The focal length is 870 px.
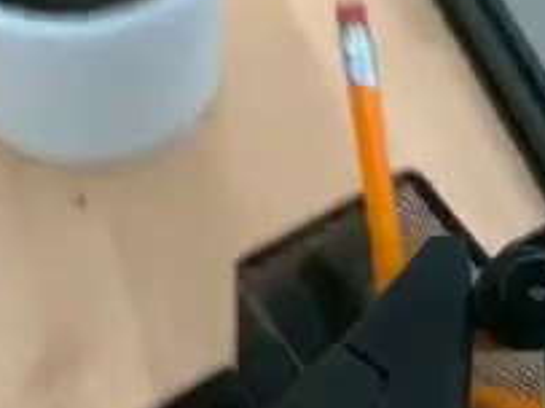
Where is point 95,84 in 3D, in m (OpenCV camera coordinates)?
(-0.057, -0.040, 0.295)

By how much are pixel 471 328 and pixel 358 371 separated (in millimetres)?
20

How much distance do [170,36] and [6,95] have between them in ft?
0.199

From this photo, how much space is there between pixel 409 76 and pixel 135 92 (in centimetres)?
11.9

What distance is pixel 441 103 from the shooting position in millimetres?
355

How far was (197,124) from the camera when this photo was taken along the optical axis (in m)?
0.343

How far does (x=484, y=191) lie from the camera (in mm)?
334

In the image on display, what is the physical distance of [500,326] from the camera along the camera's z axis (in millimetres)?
88

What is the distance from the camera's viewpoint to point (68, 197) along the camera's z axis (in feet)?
1.065

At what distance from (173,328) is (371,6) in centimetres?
16.9

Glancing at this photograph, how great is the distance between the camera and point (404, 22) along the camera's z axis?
37.7 cm

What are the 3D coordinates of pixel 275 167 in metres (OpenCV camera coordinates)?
(0.002, -0.014, 0.335)

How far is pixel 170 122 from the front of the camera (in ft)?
1.071

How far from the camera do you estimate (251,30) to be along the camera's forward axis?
36.9 centimetres

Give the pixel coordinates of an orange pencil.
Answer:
(369,154)
